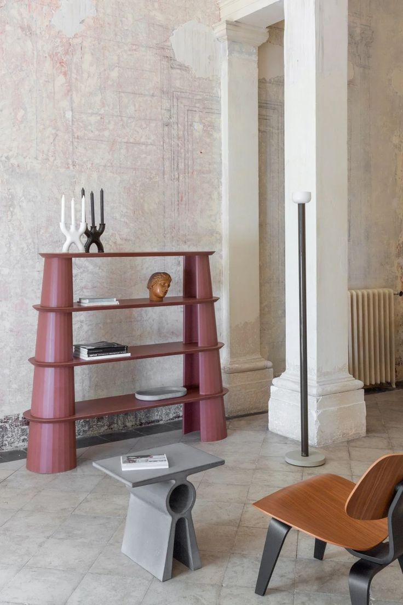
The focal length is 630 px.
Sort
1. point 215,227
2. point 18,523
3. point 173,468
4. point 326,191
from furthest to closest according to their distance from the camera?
point 215,227
point 326,191
point 18,523
point 173,468

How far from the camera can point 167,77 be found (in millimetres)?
5293

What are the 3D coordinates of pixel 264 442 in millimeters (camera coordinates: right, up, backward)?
(478, -1068, -4770)

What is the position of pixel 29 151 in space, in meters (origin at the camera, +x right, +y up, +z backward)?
(-1.28, 1.13, -4.68)

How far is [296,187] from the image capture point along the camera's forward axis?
15.8 feet

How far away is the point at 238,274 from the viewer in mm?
5688

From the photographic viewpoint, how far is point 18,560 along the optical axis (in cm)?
300

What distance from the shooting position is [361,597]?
225 centimetres

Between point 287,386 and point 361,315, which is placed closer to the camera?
point 287,386

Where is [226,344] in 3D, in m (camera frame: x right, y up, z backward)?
(0.23, -0.38, -5.70)

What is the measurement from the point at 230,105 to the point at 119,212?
1.45 meters

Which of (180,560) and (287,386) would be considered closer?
(180,560)

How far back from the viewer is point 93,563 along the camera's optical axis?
2.95 m

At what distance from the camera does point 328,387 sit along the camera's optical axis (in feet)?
15.5

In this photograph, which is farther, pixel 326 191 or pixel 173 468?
pixel 326 191

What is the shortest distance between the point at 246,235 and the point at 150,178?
41.6 inches

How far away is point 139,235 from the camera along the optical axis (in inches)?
205

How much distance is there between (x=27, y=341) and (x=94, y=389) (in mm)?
694

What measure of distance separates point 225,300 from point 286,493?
313 centimetres

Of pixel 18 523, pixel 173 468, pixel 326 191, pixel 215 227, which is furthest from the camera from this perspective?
pixel 215 227

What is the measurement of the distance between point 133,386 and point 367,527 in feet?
9.98

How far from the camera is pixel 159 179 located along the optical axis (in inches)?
208

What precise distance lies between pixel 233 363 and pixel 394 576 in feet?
9.90
